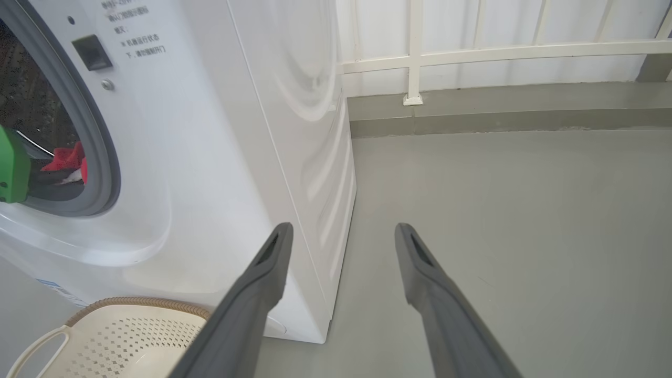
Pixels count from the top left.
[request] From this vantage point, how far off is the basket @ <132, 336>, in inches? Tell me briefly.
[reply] The camera is separated from the basket @ <132, 336> by 18.7 inches.
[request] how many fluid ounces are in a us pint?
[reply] there are 16 us fluid ounces in a us pint.
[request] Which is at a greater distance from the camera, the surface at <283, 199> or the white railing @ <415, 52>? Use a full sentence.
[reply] Of the two, the surface at <283, 199> and the white railing @ <415, 52>, the farther is the white railing @ <415, 52>.
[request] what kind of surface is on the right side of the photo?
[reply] a smooth grey floor
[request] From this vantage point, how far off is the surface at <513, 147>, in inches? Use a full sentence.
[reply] In camera coordinates, the surface at <513, 147> has a depth of 33.7 inches.
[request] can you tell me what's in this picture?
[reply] a white front-loading washing machine stands on a grey floor with a basket in front of it, a pale railing behind, and two dark gripper fingers in the foreground.
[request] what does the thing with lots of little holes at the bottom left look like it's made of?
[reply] plastic, by the look of it
